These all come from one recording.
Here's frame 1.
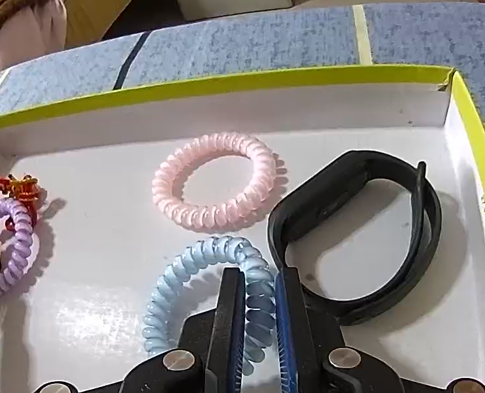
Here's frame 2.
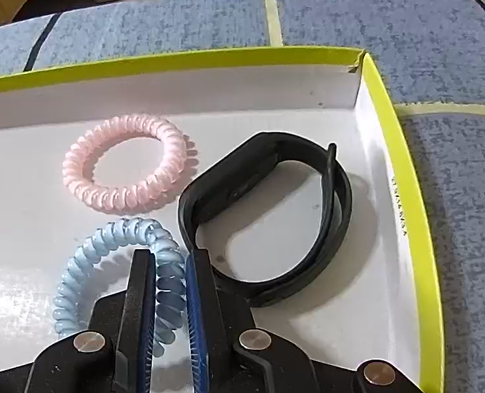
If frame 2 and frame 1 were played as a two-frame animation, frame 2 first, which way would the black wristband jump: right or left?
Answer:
right
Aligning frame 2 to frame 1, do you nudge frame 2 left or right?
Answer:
right
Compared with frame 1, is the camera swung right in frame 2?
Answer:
yes
